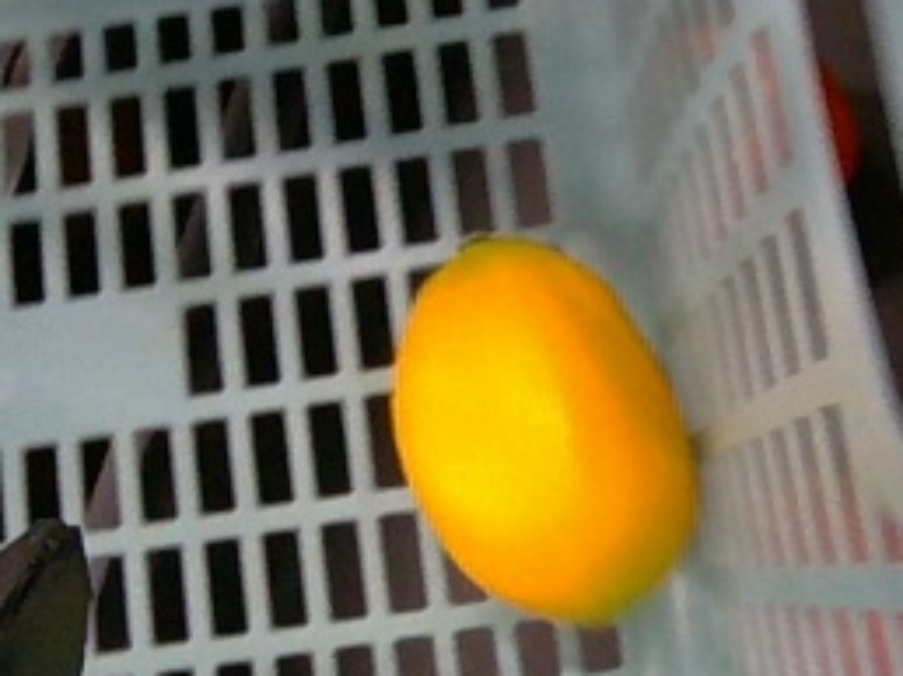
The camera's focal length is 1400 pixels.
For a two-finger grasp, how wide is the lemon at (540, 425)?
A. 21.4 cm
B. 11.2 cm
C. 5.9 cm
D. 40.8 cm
C
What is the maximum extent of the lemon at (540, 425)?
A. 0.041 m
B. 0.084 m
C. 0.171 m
B
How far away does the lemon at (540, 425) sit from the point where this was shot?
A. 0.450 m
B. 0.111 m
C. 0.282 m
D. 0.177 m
C
